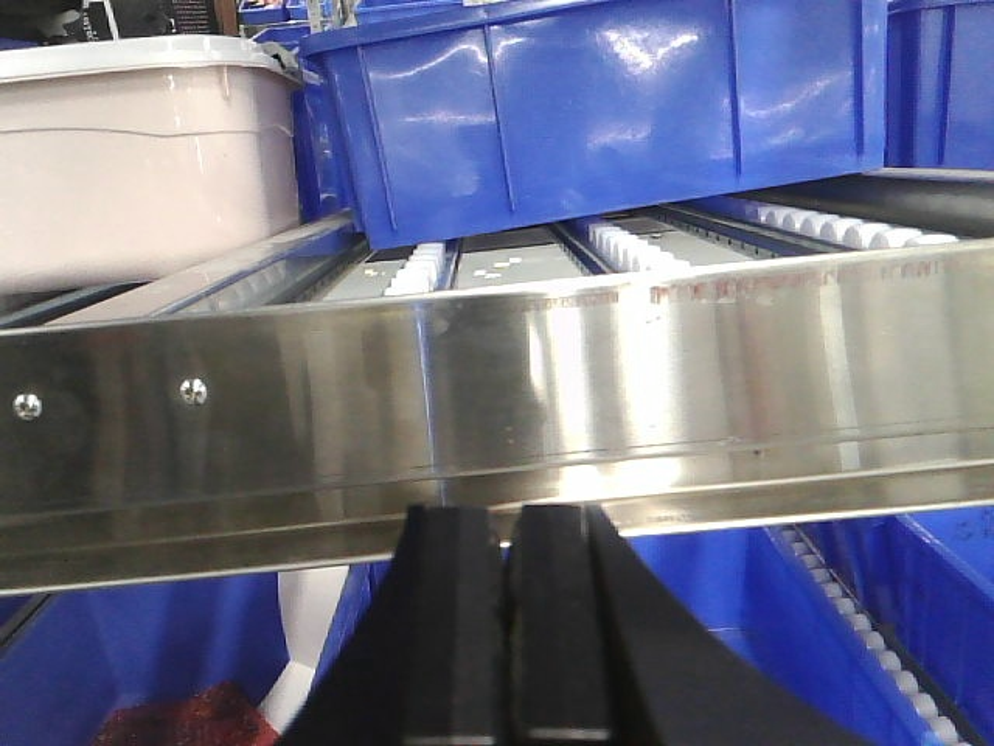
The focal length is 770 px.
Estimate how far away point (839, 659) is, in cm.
73.0
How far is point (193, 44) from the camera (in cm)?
51.2
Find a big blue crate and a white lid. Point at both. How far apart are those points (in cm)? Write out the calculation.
Big blue crate: at (519, 112), depth ≈ 60.8 cm
White lid: at (39, 62), depth ≈ 47.9 cm
Offset in the image plane ≈ 29.9 cm
Depth offset = 60.8 − 47.9 = 12.9 cm
Straight-line distance = √(offset in the image plane² + depth offset²) = √(29.9² + 12.9²) = 32.6 cm
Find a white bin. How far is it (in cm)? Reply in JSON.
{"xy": [146, 148], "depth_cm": 51.3}
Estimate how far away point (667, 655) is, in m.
0.08
